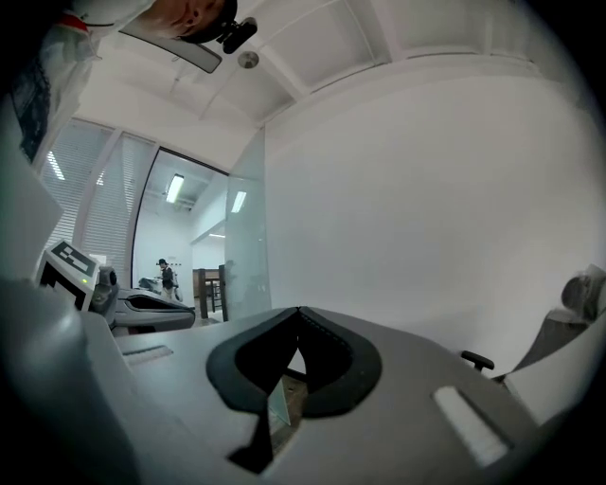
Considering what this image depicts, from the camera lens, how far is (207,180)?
3.087m

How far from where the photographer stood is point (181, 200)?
336.0 centimetres

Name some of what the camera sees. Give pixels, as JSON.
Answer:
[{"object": "glass door", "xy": [247, 247]}]

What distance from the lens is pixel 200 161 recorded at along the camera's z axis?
1.212 m

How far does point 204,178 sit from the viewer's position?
300.8 centimetres
